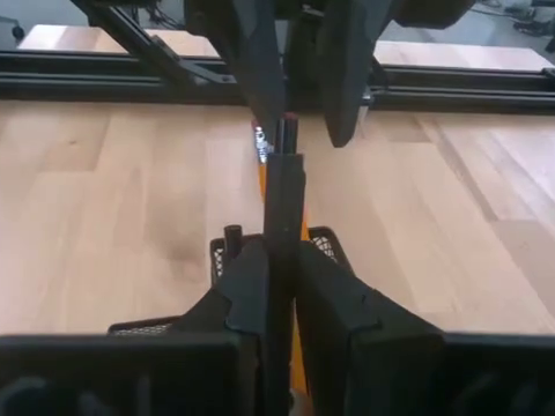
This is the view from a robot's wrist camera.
Distance from the slim black pen located at x=282, y=172 to the point at x=352, y=290? -> ~0.041m.
Distance from the point at x=43, y=214 to the point at x=390, y=296? -> ~0.271m.
Distance from the point at x=362, y=128 to the point at x=439, y=96? -> ~0.110m.
Distance from the point at x=330, y=86 to the point at x=184, y=78? -> ~0.272m.
